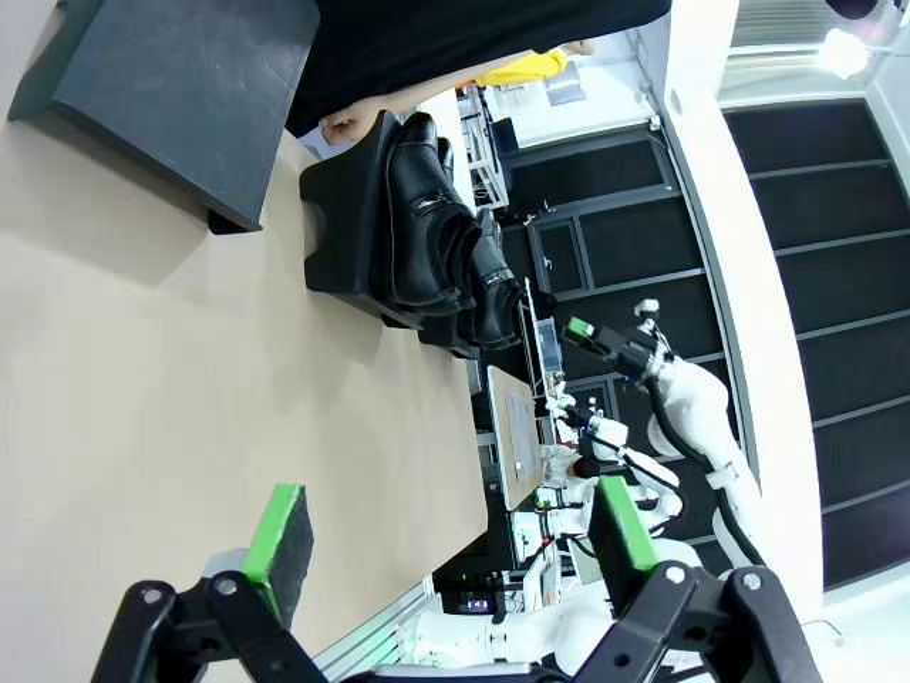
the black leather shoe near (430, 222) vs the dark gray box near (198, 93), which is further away That's the black leather shoe.
